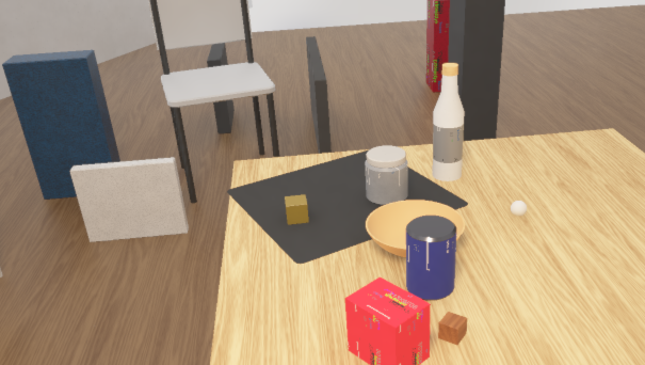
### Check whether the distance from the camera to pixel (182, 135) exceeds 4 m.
nope

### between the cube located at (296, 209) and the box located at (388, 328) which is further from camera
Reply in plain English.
Of the cube located at (296, 209) and the box located at (388, 328), the camera is farther from the cube.

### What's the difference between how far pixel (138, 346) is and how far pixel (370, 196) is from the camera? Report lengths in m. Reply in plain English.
Compared with pixel (370, 196), pixel (138, 346) is farther from the lens by 0.74 m.

